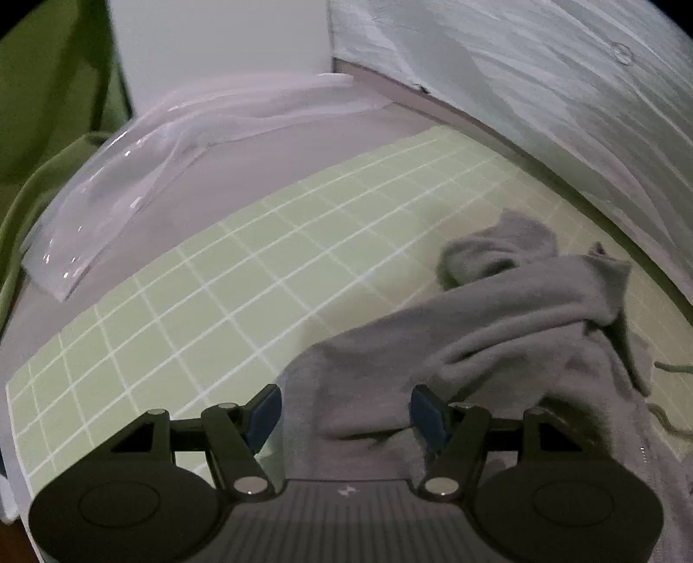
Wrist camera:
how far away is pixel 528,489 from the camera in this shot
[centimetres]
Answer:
roughly 5.3 centimetres
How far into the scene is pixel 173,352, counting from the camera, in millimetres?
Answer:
roughly 196 millimetres
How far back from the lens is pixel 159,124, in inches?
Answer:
roughly 12.1 inches
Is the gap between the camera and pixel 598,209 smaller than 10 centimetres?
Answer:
no
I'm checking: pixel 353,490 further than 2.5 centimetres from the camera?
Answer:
yes
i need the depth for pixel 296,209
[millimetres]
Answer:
roughly 284 millimetres
